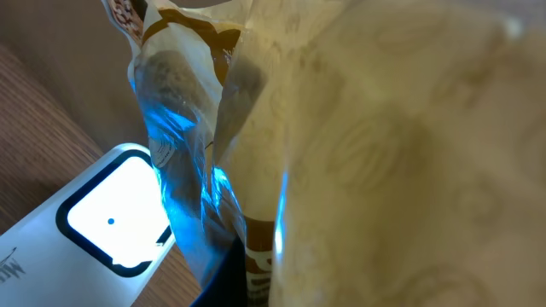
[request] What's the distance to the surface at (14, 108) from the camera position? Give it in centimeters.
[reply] 25.7 cm
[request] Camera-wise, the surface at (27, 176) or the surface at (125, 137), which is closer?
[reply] the surface at (27, 176)
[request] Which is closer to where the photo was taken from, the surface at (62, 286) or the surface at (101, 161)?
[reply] the surface at (62, 286)
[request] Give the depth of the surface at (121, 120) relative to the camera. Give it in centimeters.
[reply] 31.6 cm
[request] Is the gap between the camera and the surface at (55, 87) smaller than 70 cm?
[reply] yes
